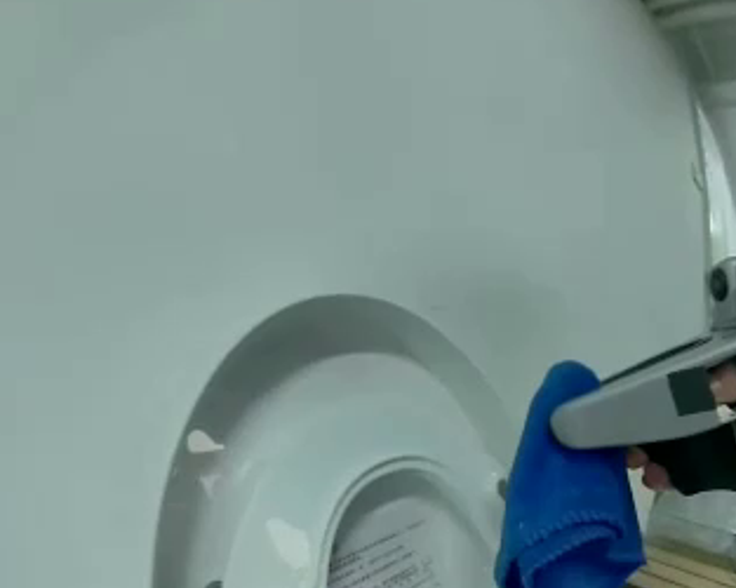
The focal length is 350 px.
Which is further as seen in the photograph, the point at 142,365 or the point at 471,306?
the point at 471,306

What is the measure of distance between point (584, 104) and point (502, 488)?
0.857m

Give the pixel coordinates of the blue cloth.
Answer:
[560, 490]

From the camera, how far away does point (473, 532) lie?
10.96 inches

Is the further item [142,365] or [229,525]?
[142,365]

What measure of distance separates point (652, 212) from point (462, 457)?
3.672 ft

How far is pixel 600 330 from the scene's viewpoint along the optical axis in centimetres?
66.2

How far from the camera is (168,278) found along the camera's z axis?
0.950 feet

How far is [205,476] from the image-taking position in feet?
0.644

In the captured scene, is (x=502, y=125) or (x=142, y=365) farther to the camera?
(x=502, y=125)

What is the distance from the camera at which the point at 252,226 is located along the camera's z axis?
0.331 meters

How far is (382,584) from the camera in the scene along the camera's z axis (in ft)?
0.756

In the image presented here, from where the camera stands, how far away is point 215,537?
185 millimetres

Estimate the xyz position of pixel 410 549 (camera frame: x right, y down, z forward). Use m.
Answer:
(0.030, 0.222, 0.258)

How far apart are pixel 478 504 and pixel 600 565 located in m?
0.155

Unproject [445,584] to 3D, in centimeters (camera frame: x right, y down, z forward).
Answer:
(6.5, 27.4, 25.8)

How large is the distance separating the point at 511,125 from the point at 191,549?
2.165 ft

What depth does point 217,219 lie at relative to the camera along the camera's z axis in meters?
0.316
